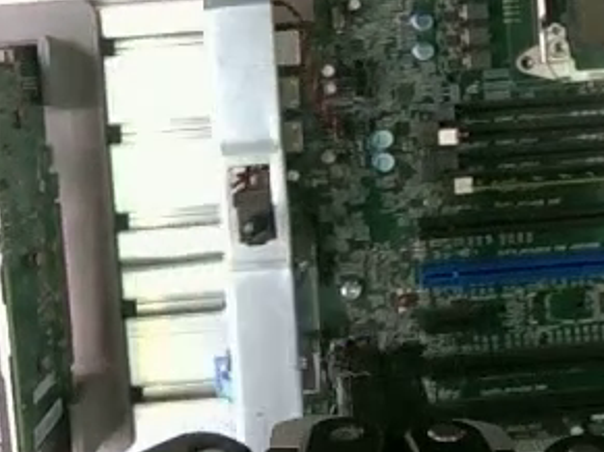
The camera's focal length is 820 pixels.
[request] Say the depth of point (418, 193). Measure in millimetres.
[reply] Close to 351 millimetres.
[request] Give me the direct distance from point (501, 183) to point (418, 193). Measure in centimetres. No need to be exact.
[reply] Straight line: 4 centimetres.
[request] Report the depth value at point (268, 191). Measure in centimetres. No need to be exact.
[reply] Its depth is about 20 centimetres.
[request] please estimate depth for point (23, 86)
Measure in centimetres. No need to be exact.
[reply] 31 centimetres, roughly.
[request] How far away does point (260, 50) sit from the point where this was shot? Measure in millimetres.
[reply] Roughly 199 millimetres from the viewpoint.
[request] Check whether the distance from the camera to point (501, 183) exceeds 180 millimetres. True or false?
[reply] true
